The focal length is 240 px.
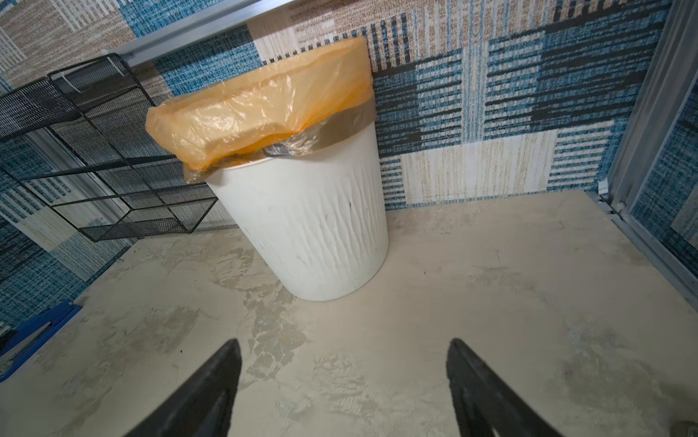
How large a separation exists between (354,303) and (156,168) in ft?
1.951

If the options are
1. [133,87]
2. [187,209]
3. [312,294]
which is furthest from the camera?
[187,209]

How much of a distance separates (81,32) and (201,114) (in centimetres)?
49.2

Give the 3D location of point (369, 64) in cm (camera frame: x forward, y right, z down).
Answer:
(26.5, 2.6, -15.2)

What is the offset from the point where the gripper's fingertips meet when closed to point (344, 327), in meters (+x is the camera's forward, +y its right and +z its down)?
(0.262, -0.001, 0.102)

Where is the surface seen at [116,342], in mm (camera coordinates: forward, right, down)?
(456, -424, 221)

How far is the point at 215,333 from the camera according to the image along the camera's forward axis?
410mm

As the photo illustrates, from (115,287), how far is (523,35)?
3.046 feet

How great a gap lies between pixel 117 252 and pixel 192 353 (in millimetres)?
589

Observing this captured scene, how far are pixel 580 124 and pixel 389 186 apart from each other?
31.9cm

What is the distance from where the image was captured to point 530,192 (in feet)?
1.530

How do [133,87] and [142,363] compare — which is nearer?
[142,363]

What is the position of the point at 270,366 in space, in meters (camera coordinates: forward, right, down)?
(0.342, -0.104, 0.197)

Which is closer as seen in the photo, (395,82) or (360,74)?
(360,74)

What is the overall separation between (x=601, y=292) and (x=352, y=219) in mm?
318

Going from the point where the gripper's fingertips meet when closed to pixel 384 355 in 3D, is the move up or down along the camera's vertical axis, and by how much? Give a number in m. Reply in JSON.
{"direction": "down", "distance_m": 0.117}

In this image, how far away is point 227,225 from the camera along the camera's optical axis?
2.194ft

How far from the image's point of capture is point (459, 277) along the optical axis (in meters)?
0.366

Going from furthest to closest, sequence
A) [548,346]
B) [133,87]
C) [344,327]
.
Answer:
[133,87] > [344,327] > [548,346]

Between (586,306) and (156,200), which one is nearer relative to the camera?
(586,306)

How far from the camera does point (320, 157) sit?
252 millimetres

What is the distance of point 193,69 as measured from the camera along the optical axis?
1.498ft

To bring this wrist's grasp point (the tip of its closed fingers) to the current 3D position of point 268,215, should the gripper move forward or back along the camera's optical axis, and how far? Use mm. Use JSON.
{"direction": "forward", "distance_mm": 189}

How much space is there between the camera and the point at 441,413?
257mm

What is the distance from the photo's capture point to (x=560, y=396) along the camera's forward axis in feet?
0.793

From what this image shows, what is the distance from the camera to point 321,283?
364mm

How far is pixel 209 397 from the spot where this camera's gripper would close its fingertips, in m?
0.045
